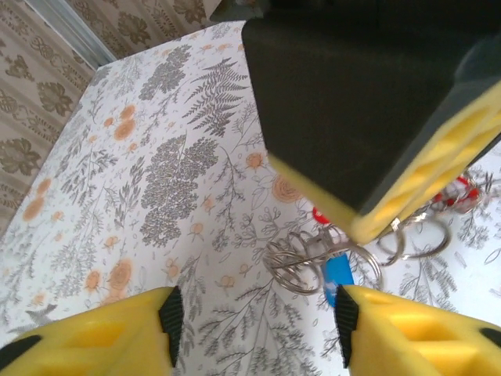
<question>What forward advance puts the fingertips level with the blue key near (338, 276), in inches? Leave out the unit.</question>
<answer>4.1</answer>
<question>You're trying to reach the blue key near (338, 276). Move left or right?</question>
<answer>right</answer>
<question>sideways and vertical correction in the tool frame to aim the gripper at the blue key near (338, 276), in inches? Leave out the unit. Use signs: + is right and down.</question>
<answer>(2.4, 3.3)</answer>
